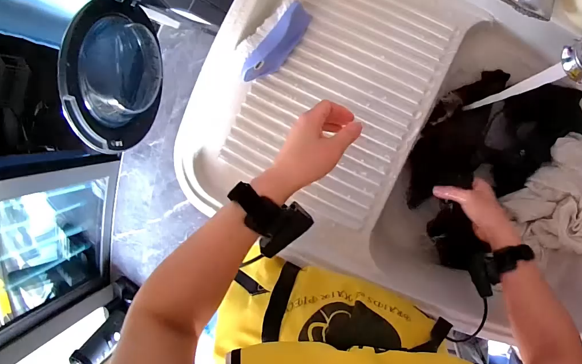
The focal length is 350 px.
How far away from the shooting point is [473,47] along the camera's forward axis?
54.7 cm

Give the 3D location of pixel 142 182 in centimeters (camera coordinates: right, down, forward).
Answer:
(-69.0, 2.5, 150.6)

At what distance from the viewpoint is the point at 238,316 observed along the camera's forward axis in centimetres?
45.4

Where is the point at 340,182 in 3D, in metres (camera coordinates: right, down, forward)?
(0.074, 0.000, 0.517)

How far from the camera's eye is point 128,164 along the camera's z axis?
1.536 metres

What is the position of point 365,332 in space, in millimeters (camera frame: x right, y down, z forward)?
(69, 169, 361)

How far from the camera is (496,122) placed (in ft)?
1.791

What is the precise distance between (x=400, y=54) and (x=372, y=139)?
136 mm

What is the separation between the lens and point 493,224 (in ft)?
1.396

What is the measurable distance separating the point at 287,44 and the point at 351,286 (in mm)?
346

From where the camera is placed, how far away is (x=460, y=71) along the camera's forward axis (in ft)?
1.877

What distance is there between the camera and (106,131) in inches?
36.30

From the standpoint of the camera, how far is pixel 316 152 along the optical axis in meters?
0.373

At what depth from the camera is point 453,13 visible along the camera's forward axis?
0.453 meters

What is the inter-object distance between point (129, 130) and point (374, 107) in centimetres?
80.3

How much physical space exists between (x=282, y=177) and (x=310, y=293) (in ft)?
0.477
